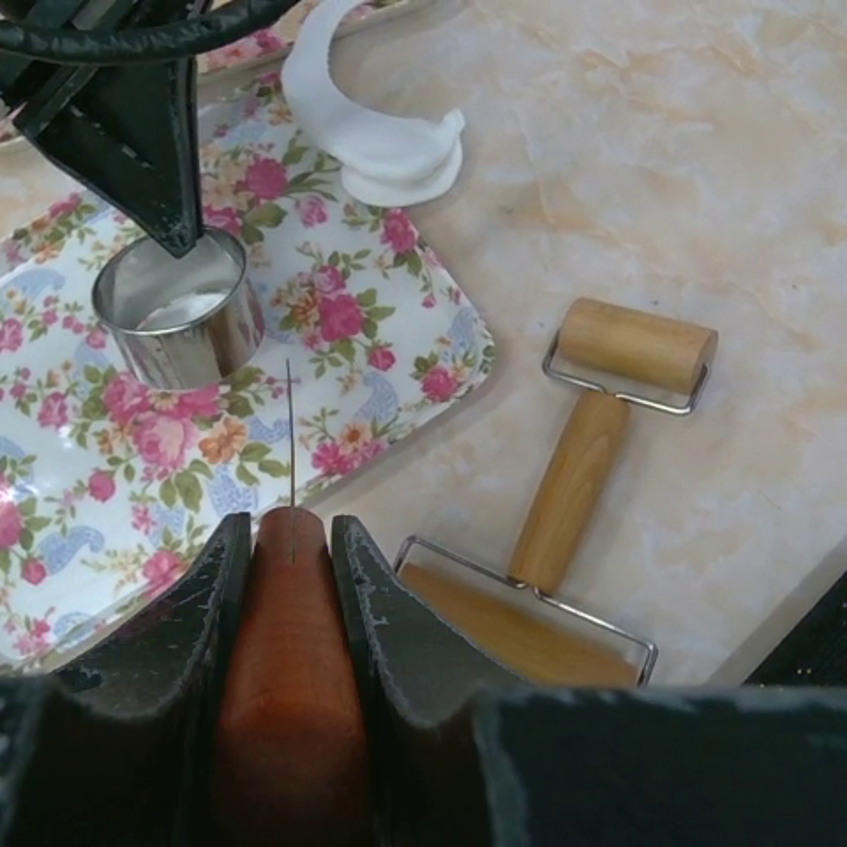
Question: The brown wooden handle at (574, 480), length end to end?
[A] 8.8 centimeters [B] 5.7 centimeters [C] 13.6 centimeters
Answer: [A]

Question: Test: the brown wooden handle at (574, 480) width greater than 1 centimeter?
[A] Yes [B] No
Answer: [A]

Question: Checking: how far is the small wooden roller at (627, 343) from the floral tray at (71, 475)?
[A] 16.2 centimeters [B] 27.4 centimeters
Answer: [B]

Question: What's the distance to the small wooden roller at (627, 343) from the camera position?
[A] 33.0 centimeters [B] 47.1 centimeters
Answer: [A]

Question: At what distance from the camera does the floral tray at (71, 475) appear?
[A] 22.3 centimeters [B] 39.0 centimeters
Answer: [B]

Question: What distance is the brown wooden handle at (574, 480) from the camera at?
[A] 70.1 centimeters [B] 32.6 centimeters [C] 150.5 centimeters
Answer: [B]

